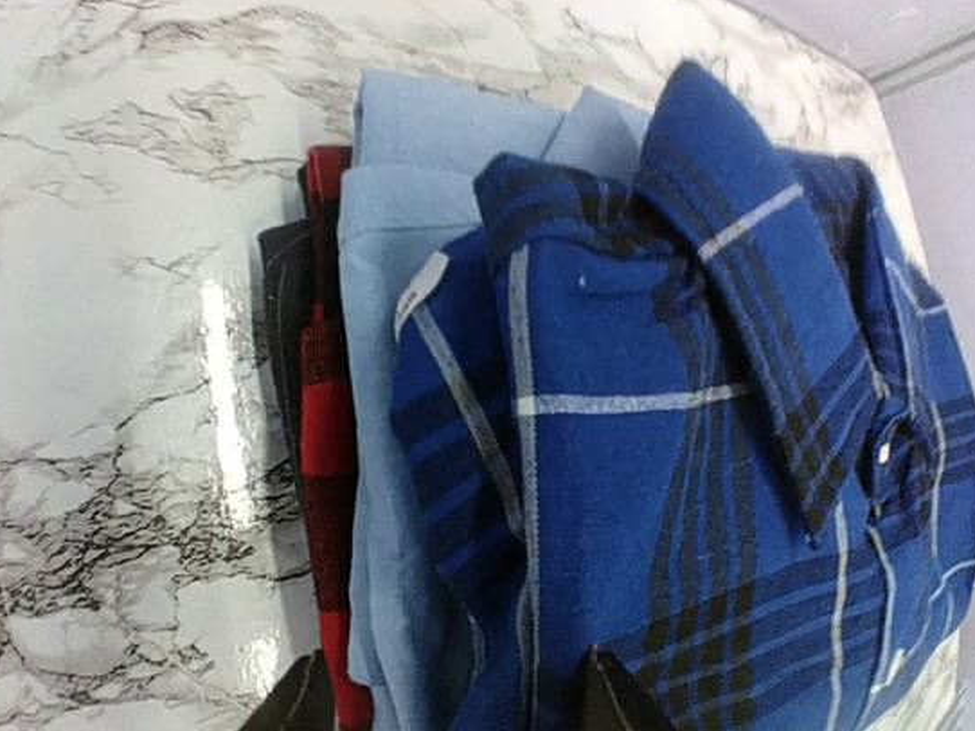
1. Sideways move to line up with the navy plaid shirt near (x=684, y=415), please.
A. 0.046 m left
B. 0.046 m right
B
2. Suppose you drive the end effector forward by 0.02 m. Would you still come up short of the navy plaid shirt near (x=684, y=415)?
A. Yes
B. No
A
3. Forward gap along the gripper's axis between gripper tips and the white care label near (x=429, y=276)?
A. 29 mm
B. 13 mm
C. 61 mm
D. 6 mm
C
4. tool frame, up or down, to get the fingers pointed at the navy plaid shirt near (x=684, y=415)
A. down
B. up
B
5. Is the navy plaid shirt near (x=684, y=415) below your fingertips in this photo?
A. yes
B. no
B
